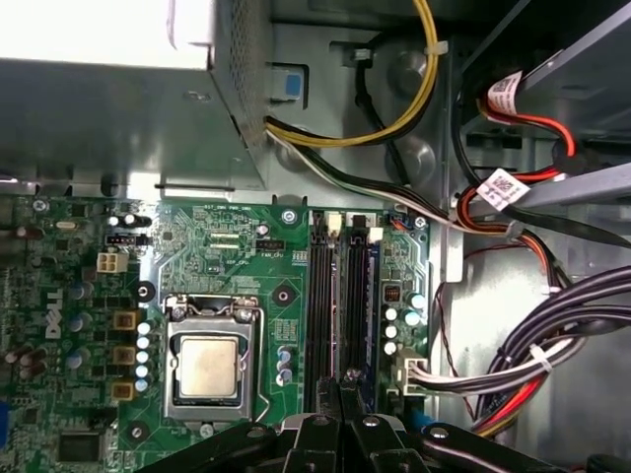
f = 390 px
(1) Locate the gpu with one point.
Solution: I can't tell, because I don't see any gpu.
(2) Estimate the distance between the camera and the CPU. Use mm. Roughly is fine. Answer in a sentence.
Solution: The camera is 204 millimetres from the CPU.
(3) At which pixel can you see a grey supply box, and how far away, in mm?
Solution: [119, 109], 96 millimetres
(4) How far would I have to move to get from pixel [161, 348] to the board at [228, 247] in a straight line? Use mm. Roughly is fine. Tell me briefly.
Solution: Somewhere around 64 millimetres.
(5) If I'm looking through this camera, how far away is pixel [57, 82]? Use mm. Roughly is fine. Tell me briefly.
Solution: Roughly 80 millimetres.
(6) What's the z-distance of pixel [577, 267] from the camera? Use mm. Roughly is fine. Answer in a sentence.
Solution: The depth is 177 millimetres.
